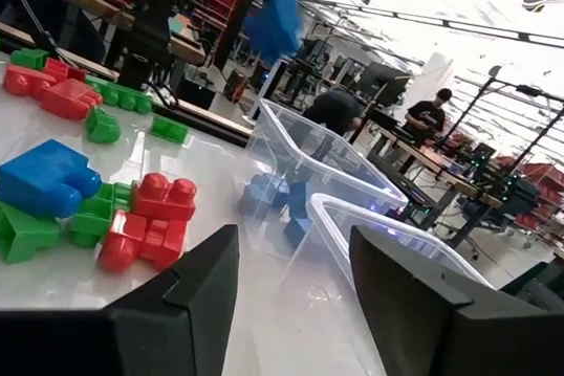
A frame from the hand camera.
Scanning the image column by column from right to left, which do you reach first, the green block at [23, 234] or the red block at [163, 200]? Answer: The red block
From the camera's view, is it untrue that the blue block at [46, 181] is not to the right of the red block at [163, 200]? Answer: No
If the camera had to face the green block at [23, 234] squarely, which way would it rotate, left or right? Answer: Left
